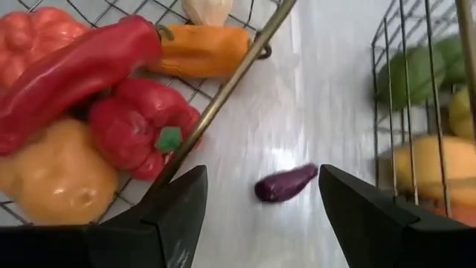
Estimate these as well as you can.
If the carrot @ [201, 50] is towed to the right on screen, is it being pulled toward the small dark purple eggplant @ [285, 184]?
yes
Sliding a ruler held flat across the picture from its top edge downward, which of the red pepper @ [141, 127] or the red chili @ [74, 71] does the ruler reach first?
the red chili
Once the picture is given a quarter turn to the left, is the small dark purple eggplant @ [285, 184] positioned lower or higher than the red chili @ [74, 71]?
higher
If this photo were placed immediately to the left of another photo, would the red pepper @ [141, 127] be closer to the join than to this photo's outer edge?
no
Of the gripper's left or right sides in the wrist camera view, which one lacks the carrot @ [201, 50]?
right
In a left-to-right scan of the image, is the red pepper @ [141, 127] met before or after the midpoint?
before
